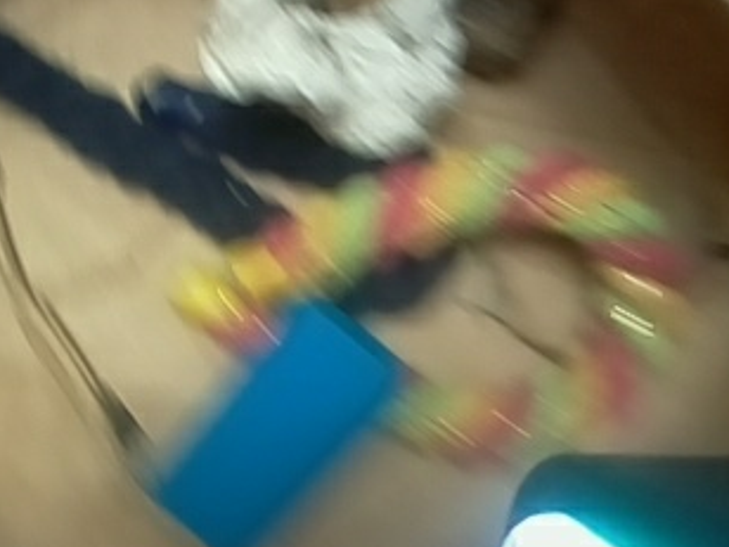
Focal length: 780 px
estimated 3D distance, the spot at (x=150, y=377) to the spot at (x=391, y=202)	3 inches
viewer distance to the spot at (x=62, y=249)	7 inches
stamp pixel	not found
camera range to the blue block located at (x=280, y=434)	7 inches
